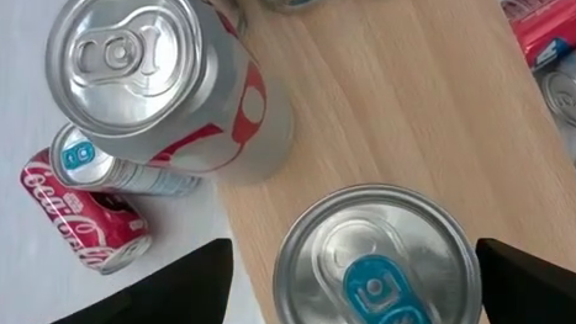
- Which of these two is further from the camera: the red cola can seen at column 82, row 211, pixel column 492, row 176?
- the red cola can seen at column 82, row 211
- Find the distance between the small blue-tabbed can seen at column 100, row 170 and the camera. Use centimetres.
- 28.1 centimetres
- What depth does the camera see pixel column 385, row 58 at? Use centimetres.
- 23.7 centimetres
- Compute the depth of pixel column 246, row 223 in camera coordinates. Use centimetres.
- 24.2 centimetres
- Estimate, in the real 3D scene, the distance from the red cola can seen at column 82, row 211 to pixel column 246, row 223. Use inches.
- 7.6 inches
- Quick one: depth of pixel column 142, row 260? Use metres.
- 0.412 metres
